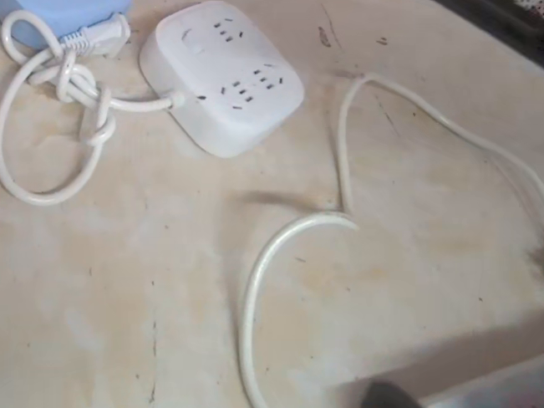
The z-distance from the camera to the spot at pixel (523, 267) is 0.52 m.
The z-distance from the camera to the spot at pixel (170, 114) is 0.38 m.
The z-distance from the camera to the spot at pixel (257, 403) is 0.32 m.
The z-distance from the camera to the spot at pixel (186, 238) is 0.34 m.
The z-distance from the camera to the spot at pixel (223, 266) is 0.35 m.
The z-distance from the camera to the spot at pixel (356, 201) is 0.45 m.
